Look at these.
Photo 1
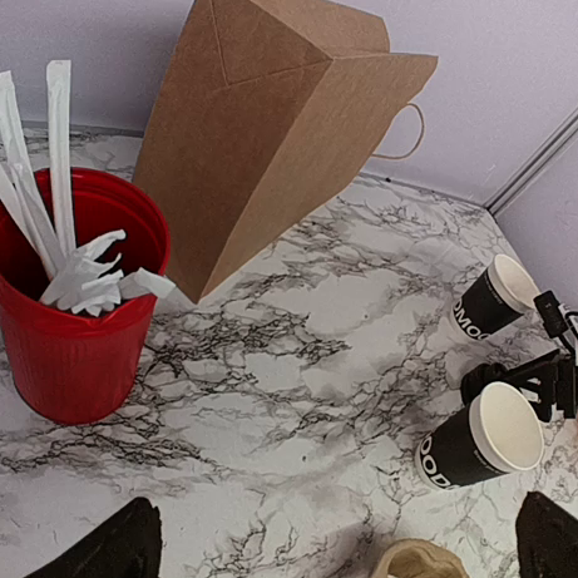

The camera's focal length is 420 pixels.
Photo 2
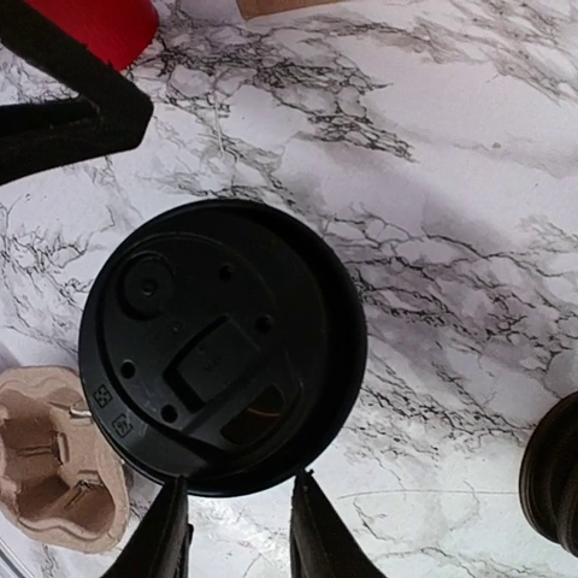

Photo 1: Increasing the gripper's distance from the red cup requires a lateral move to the right.
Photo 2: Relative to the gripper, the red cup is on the left.
